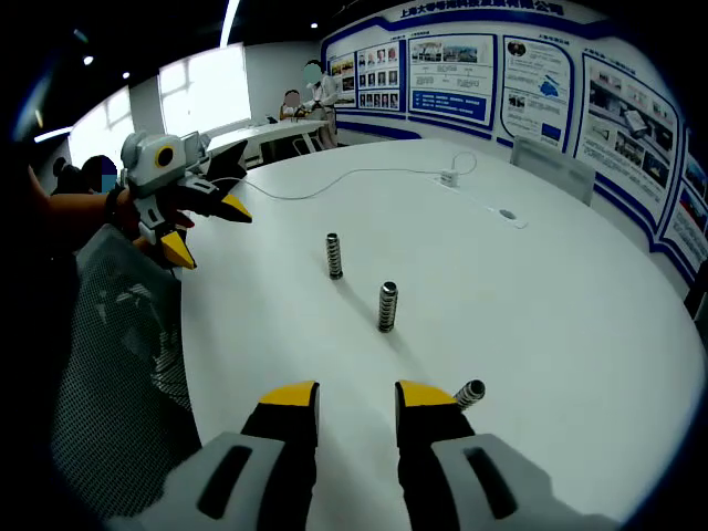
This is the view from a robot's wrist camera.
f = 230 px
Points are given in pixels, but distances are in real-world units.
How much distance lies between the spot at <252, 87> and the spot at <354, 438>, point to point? Around 183.2 inches
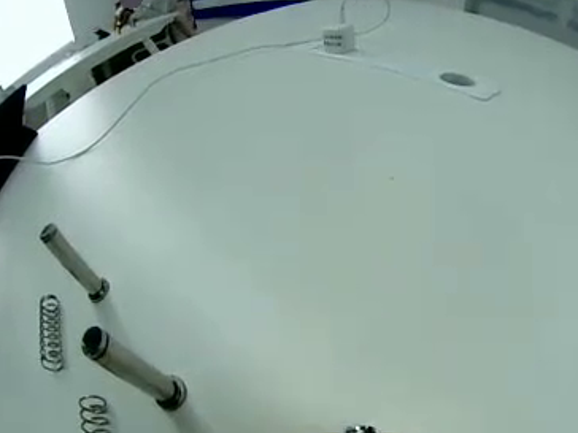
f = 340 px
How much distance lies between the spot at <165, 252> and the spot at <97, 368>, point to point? Around 3.2 inches
